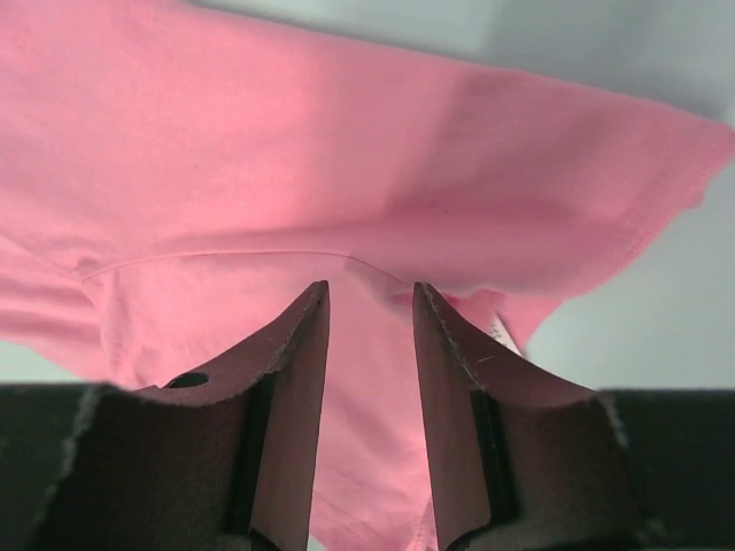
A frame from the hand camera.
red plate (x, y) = red plate not found
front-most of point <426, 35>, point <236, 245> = point <426, 35>
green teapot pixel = not in the image
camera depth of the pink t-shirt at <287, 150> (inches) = 6.9
